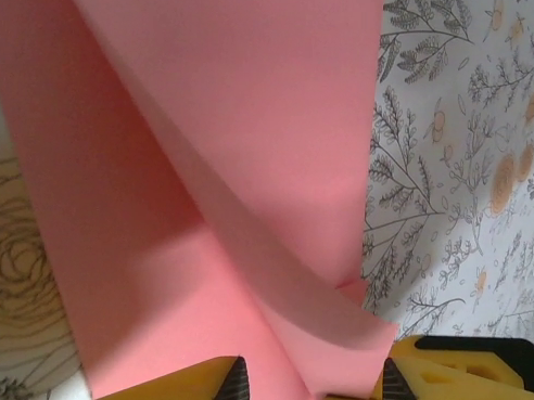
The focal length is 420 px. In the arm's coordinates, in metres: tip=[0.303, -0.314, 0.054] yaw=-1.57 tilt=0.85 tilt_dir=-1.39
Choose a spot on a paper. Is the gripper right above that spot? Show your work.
Paper: pixel (159, 301)
Going straight down, the gripper lands at: (214, 316)
Gap right in the picture ~ -0.015 m
Gap up in the picture ~ 0.011 m
Picture right, in the arm's axes = (cos(yaw), sin(yaw)) = (cos(-1.57), sin(-1.57)) = (0.001, -1.000)
Picture up, in the arm's axes = (-sin(yaw), cos(yaw)) = (1.000, 0.001)
Move = gap right * picture right + gap up * picture up = -0.015 * (0.001, -1.000) + 0.011 * (1.000, 0.001) = (0.011, 0.015) m
New position = tip + move = (0.303, -0.314) + (0.011, 0.015) = (0.314, -0.299) m
Distance to move = sqrt(0.011**2 + 0.015**2) = 0.019 m
Lined up (within 0.02 m)? 0.019 < 0.02, so yes
